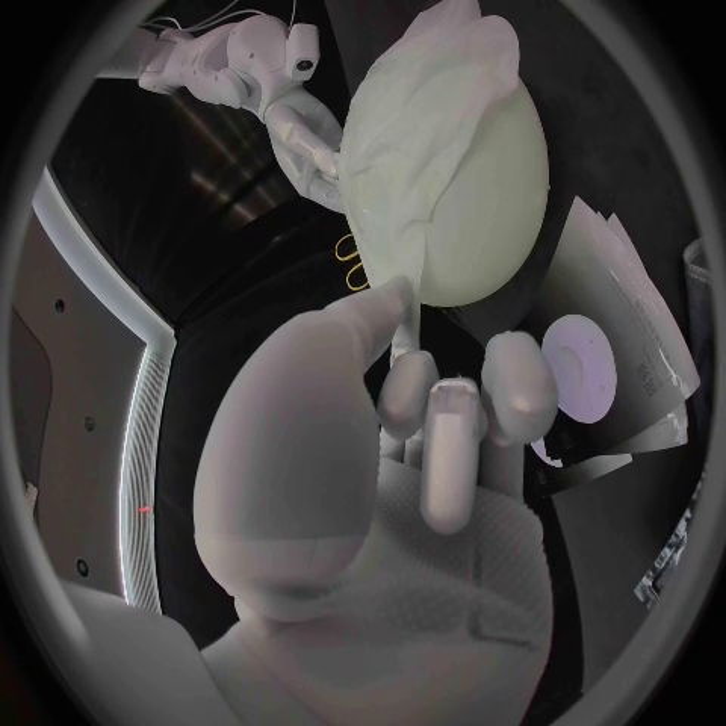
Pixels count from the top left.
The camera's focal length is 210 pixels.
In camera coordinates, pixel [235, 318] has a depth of 107.9 cm.
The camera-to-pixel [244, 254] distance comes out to 112.7 cm.
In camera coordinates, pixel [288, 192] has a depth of 100.0 cm.
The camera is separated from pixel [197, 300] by 119.2 cm.
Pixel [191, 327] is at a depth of 122.4 cm.
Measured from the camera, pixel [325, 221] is 109.9 cm away.
